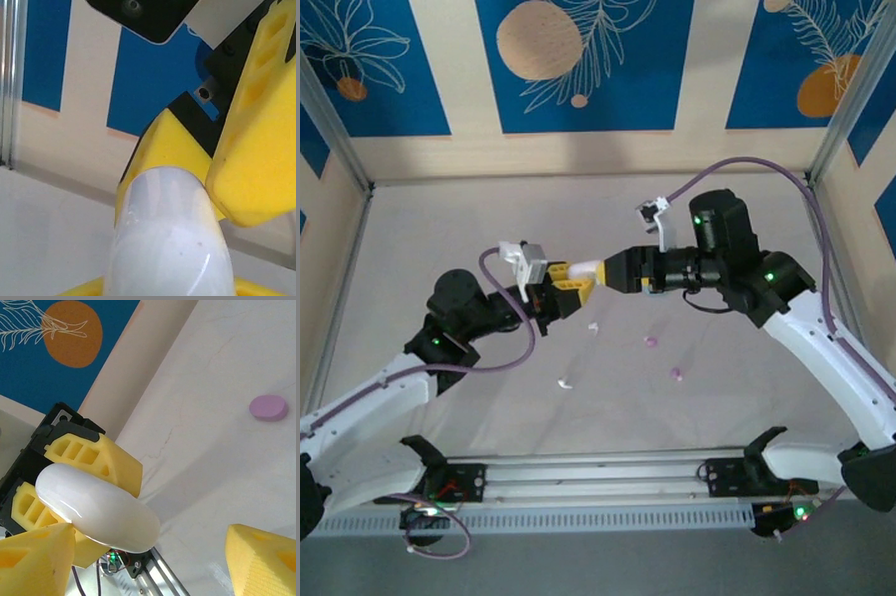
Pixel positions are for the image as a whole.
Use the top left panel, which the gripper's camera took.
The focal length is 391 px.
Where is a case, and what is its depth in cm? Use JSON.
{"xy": [167, 284], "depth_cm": 5.5}
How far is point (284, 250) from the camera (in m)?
0.744
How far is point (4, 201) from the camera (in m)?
0.699
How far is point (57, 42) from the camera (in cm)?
77.4
